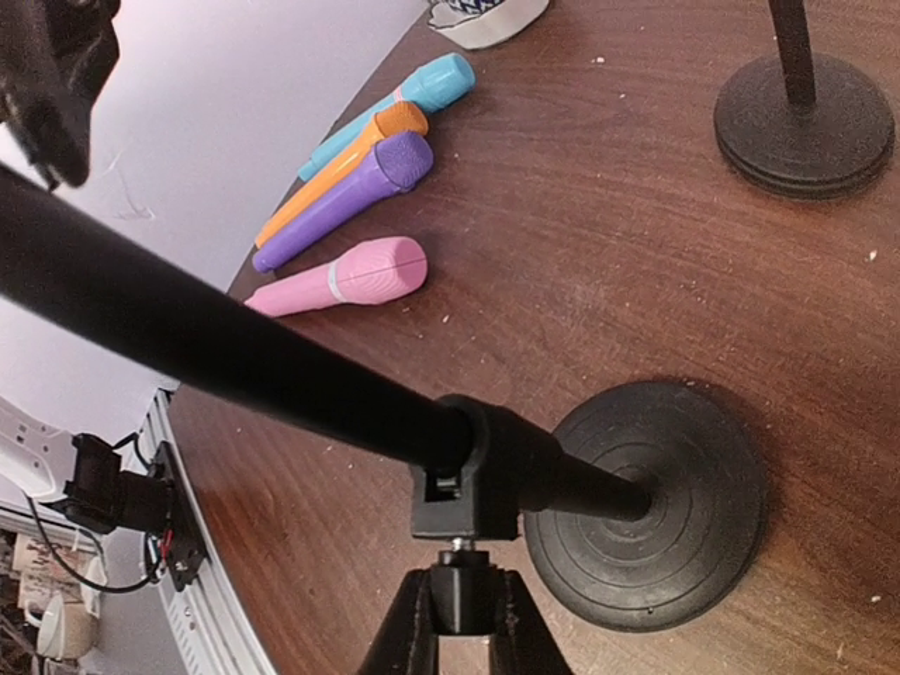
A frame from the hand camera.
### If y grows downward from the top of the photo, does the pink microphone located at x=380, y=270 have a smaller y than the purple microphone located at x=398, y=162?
no

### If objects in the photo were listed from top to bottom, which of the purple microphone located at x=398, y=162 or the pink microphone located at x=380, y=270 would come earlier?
the purple microphone

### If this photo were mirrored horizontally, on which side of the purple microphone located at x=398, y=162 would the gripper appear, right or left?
left

